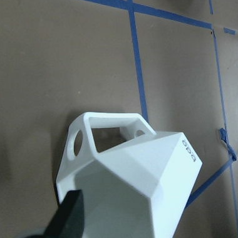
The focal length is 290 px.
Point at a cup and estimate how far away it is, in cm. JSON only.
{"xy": [131, 185], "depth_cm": 17.9}
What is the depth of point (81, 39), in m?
0.245
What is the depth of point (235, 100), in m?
0.576
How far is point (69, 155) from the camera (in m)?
0.210
